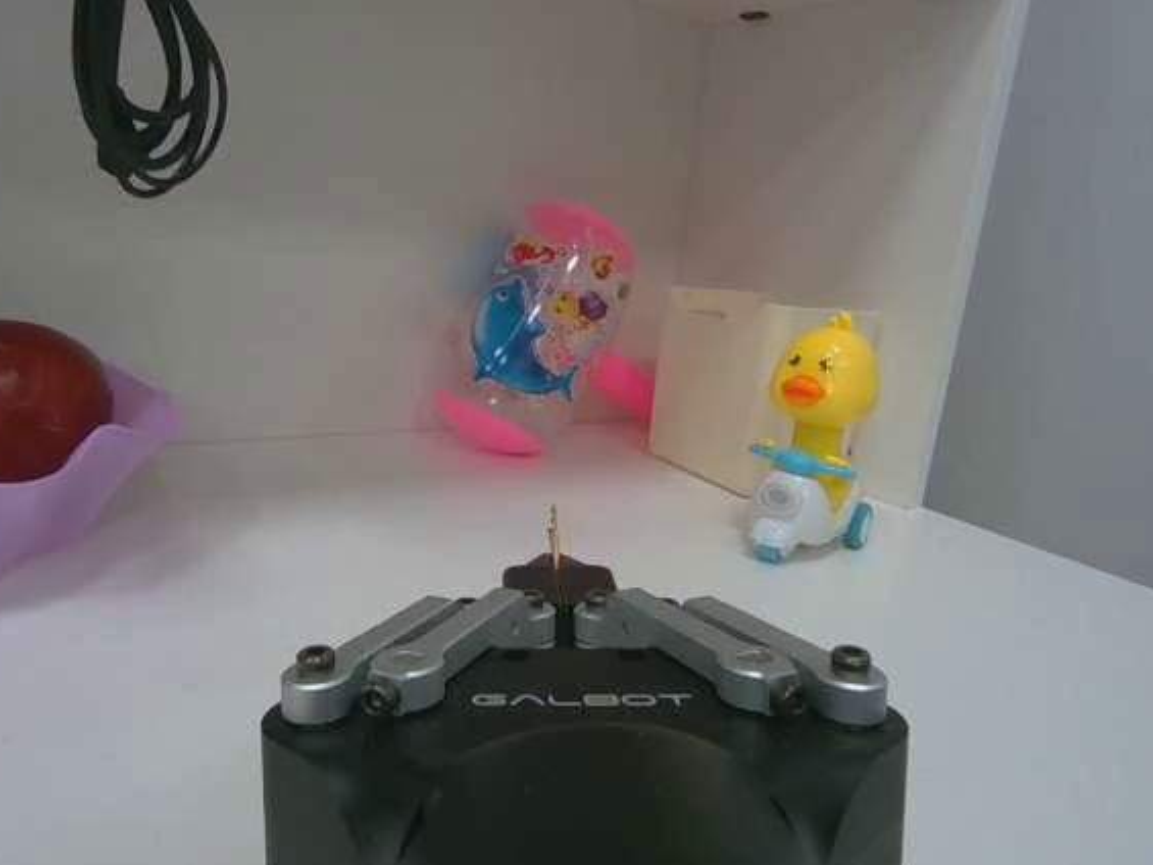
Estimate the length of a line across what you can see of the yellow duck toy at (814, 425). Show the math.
Physical size ≈ 12.8 cm
Edge pixels: (809, 543), (819, 329)
Size in pixels = √((819 - 809)² + (543 - 329)²) = 214 px
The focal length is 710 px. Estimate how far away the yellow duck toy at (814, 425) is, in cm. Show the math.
Depth = focal length · physical size / size in pixels = 710 · 12.8 / 214 = 42.5 cm
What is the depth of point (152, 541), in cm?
34.1
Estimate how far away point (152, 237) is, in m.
0.434
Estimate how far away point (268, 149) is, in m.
0.457
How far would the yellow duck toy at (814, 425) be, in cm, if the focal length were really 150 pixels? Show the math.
Depth = focal length · physical size / size in pixels = 150 · 12.8 / 214 = 9.0 cm
